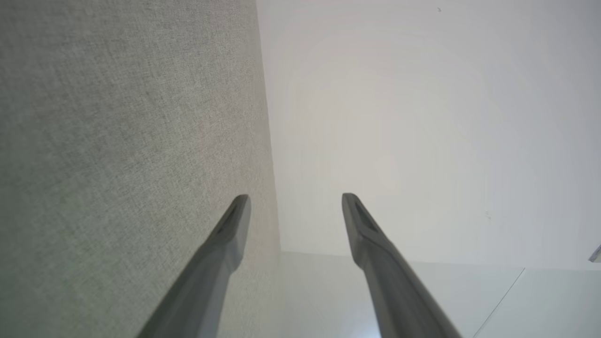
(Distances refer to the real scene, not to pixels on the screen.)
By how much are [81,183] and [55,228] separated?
23 mm

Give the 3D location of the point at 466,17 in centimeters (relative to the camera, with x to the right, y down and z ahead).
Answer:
(32.6, -28.3, 43.3)

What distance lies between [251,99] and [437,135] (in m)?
0.444

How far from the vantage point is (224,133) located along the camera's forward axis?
25.2 centimetres

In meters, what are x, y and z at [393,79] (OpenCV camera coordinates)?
(0.211, -0.186, 0.515)

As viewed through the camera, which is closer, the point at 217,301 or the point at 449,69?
the point at 217,301

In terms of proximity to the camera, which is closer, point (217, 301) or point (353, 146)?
point (217, 301)

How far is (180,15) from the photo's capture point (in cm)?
17.1

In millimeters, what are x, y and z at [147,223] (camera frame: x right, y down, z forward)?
(-101, 41, 151)

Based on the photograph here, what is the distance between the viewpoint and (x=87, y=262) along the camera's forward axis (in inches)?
4.60

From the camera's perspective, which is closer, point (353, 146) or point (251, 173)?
point (251, 173)

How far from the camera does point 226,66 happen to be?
0.253m

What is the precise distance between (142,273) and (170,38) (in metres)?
0.163

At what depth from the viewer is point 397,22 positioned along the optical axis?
46.4cm

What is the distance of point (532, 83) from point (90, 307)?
72.3 centimetres

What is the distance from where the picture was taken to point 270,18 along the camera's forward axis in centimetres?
49.7

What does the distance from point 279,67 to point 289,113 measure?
0.366 feet

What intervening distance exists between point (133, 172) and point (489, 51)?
0.621 metres

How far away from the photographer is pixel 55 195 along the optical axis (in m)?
0.102

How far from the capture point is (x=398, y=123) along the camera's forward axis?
0.554 metres

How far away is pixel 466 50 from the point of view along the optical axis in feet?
1.507

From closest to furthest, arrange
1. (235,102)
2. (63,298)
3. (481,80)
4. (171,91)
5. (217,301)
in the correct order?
1. (217,301)
2. (63,298)
3. (171,91)
4. (235,102)
5. (481,80)

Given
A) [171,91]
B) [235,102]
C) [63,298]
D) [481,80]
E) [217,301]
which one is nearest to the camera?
[217,301]
